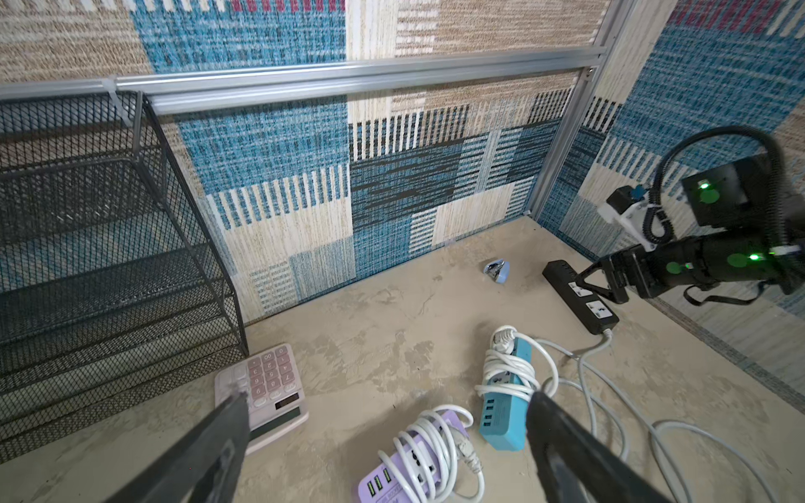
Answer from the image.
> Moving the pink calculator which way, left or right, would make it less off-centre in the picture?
right
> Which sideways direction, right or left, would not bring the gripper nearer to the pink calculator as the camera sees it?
right
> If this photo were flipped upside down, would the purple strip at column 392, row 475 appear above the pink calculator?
yes
